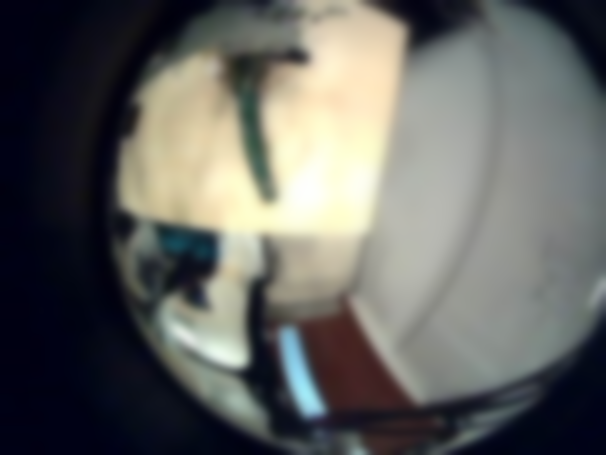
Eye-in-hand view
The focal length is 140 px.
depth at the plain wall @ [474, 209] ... 50.4 centimetres
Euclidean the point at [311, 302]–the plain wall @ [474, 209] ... 163.0 centimetres
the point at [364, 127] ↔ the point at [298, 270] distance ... 122.6 centimetres
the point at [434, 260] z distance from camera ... 65.6 centimetres
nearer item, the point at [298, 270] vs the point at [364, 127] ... the point at [364, 127]
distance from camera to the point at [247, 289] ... 21.3 centimetres
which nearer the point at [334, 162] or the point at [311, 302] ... the point at [334, 162]
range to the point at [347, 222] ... 39.9 centimetres
